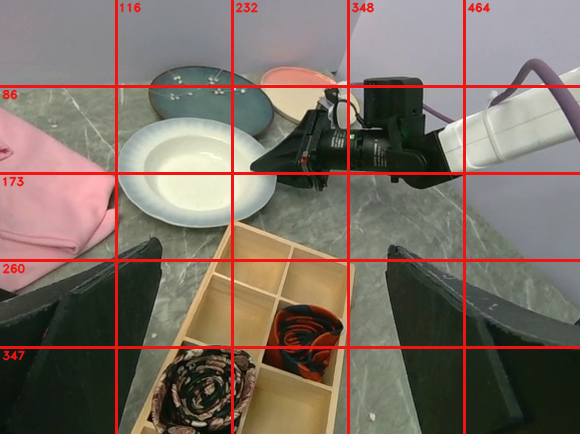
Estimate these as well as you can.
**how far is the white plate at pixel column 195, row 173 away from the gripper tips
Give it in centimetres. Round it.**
Approximately 43 cm.

